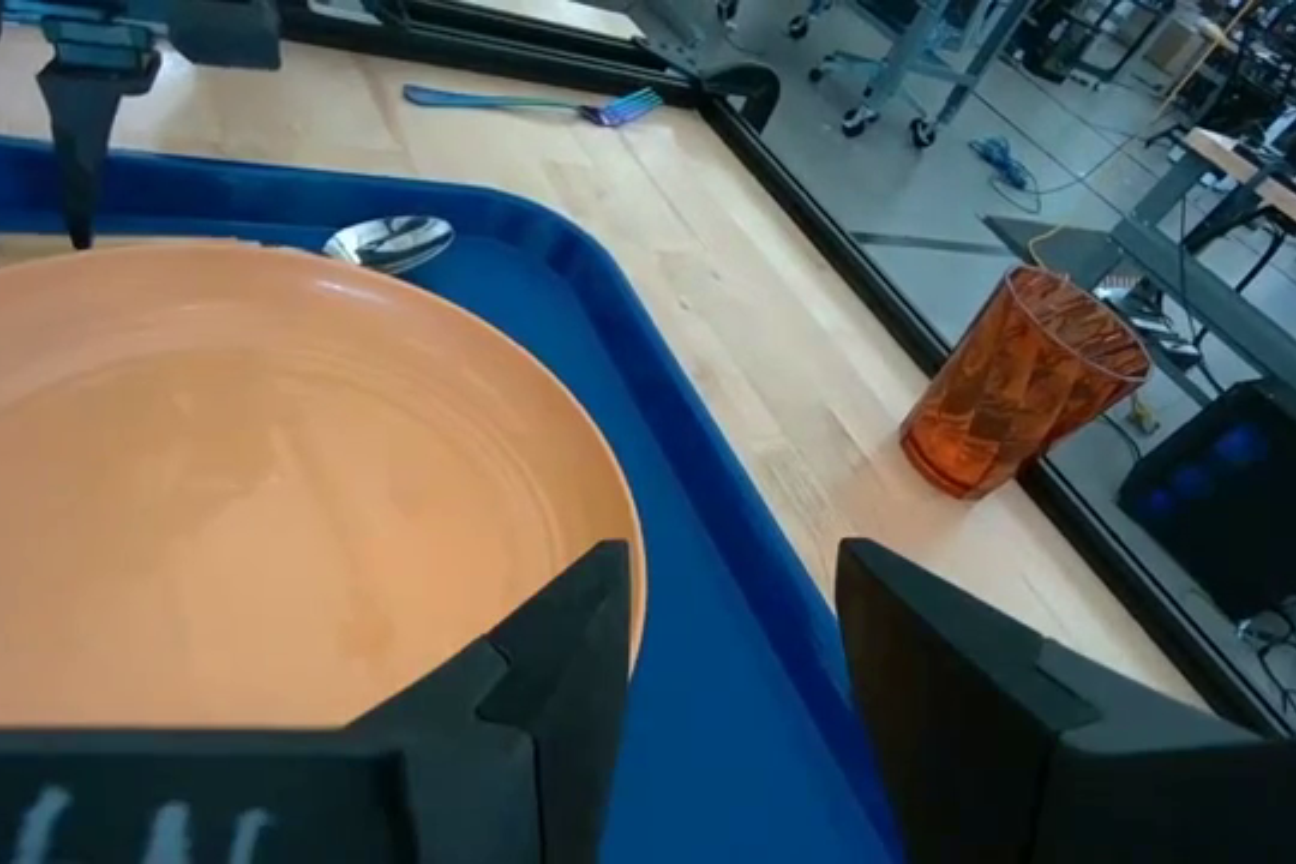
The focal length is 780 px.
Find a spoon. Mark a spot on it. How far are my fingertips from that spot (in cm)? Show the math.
Where the fingertips would meet: pixel (730, 568), depth ≈ 10.9 cm
Spoon: pixel (390, 243), depth ≈ 36.3 cm
Ahead = object depth - fingertip depth = 36.3 - 10.9 = 25.4 cm
Right of the fingertips ≈ -13.6 cm
Down from the fingertips ≈ -10.9 cm
Distance = √(ahead² + right² + down²) = √(25.4² + (-13.6)² + (-10.9)²) = 30.8 cm
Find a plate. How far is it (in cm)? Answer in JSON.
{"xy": [250, 476], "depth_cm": 26.4}
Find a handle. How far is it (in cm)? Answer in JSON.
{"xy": [430, 97], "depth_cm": 49.7}
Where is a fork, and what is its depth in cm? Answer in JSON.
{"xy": [618, 111], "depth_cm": 58.7}
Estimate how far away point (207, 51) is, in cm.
24.6
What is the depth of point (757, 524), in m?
0.327
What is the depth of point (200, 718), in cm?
21.2
